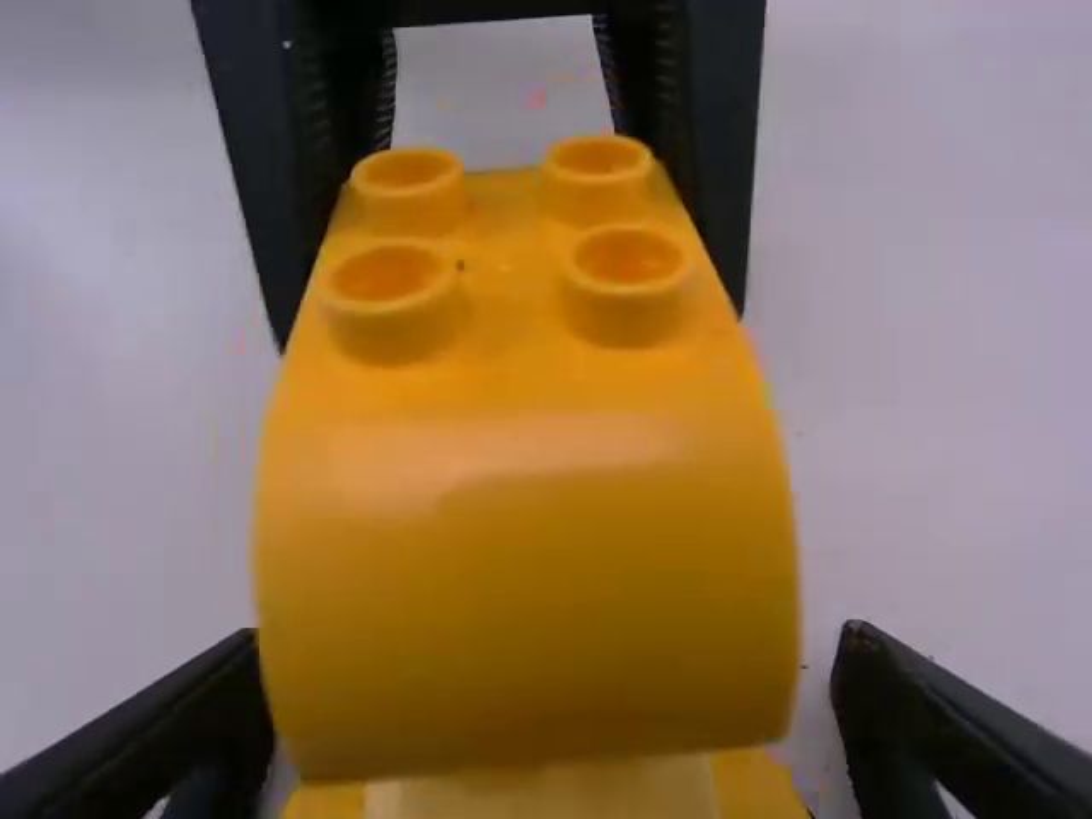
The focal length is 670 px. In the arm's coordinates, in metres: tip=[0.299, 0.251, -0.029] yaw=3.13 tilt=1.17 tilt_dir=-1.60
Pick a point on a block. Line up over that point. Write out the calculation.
Block: pixel (529, 580)
Spot straight below the gripper: (553, 662)
Error right in the image ≈ -0.004 m
Error up in the image ≈ -0.017 m (measured parallel to the ground, though from here the point appears above the landing spot)
Image right, in the arm's axes = (cos(yaw), sin(yaw)) = (cos(3.13), sin(3.13)) = (-1.000, 0.012)
Image up, in the arm's axes = (-sin(yaw), cos(yaw)) = (-0.012, -1.000)
Move = error right · image right + error up · image up = -0.004 · (-1.000, 0.012) + (-0.017) · (-0.012, -1.000) = (0.004, 0.017) m
Target = tip + move = (0.299, 0.251) + (0.004, 0.017) = (0.303, 0.268) m
Distance to move = √(0.004² + 0.017²) = 0.017 m
Lined up before the move (within 0.02 m)? 0.017 < 0.02, so yes
